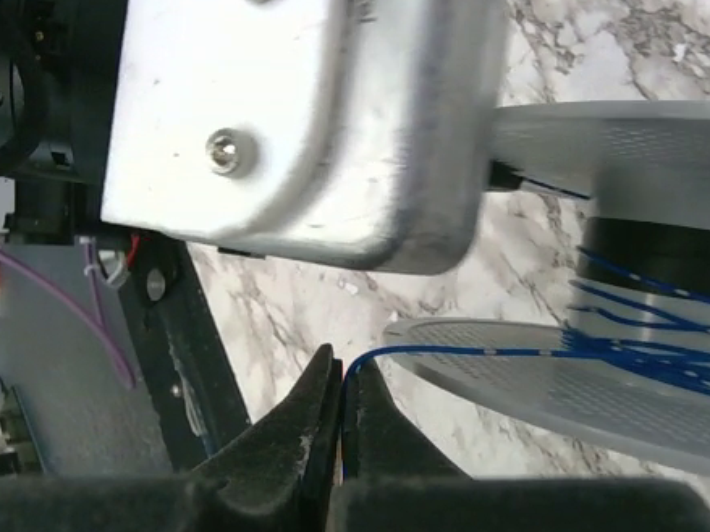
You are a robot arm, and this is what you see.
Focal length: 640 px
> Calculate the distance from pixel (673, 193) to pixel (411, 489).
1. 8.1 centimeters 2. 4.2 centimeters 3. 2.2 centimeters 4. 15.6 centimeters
4
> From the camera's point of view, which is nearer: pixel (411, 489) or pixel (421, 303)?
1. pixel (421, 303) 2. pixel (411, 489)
2
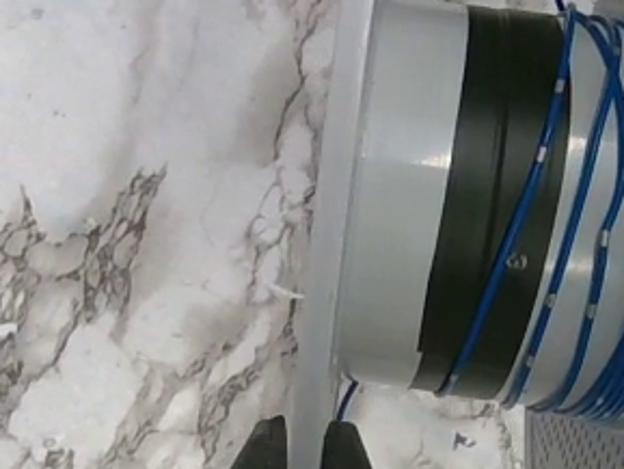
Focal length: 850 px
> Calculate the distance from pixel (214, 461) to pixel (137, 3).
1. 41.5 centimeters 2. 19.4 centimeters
2
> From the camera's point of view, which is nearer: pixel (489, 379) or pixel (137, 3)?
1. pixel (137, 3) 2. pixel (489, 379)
2
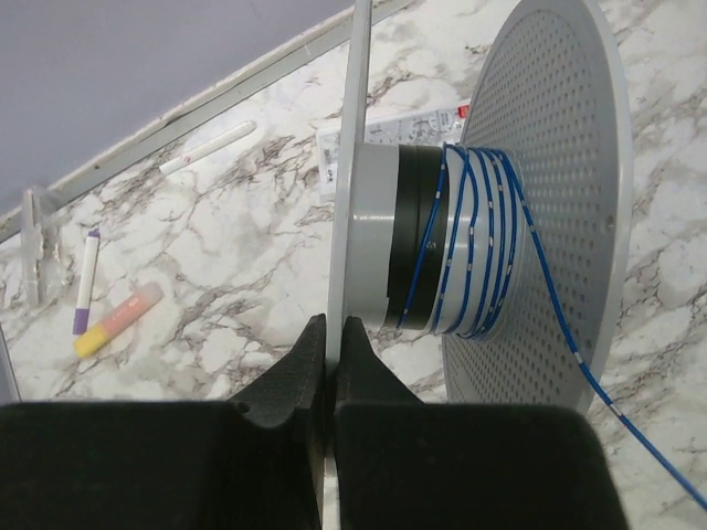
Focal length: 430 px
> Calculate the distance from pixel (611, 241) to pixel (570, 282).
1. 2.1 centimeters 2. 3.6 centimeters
1
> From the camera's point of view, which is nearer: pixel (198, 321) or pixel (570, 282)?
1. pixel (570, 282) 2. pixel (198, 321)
1
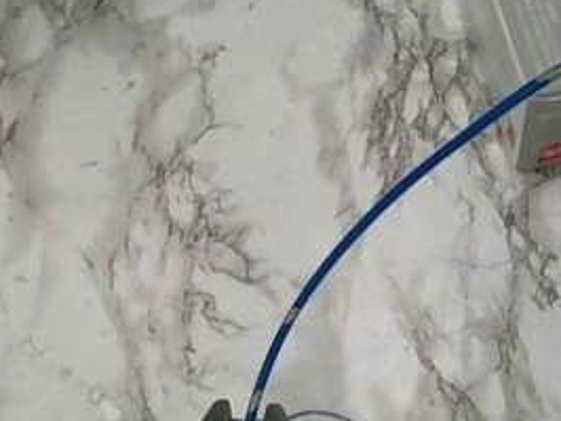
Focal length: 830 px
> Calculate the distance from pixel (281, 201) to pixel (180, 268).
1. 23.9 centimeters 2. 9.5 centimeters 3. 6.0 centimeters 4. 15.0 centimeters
3
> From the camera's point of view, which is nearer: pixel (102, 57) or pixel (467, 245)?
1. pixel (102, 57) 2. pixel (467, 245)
2
